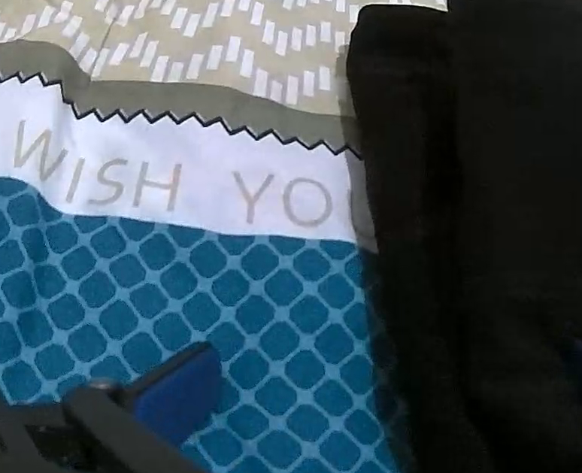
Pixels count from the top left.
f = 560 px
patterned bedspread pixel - (86, 17)
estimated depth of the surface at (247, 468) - 5.5 inches
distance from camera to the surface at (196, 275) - 6.6 inches
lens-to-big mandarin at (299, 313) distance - Not in this picture
